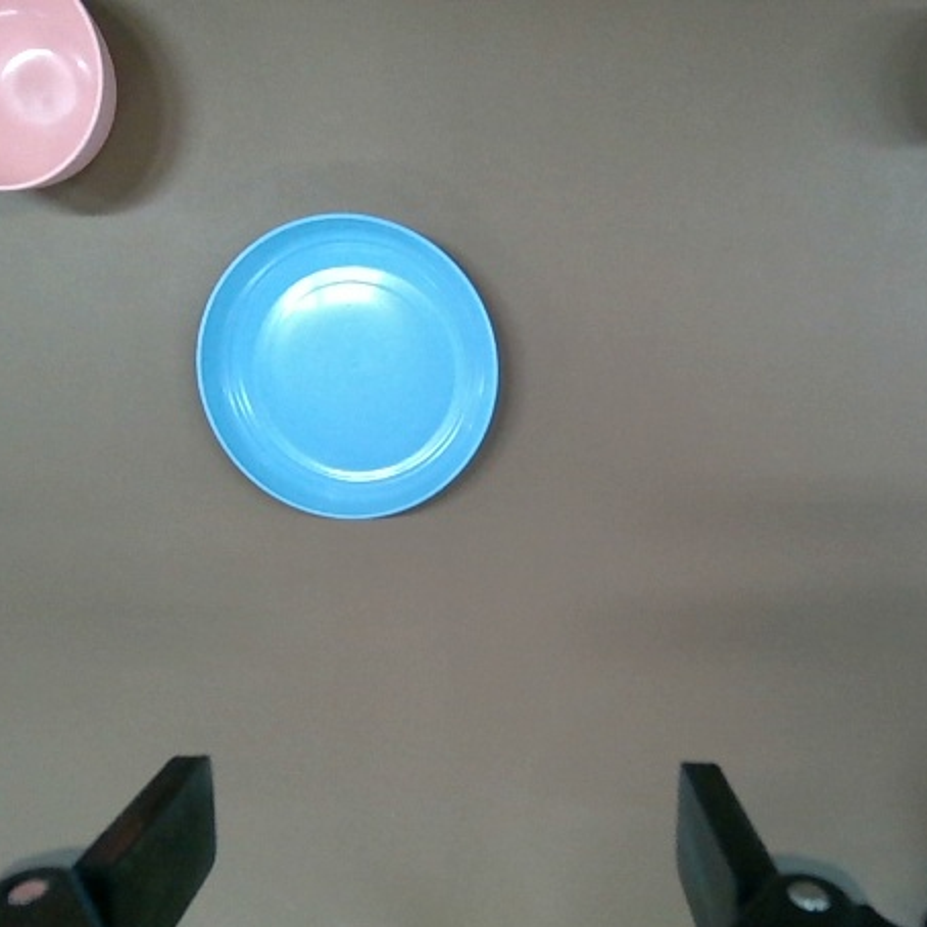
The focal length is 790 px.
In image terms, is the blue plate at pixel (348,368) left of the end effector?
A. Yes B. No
A. Yes
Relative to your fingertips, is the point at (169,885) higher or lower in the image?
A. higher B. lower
B. lower
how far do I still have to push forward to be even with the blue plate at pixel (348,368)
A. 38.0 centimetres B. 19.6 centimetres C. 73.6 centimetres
A. 38.0 centimetres
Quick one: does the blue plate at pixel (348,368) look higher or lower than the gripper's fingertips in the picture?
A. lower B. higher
B. higher
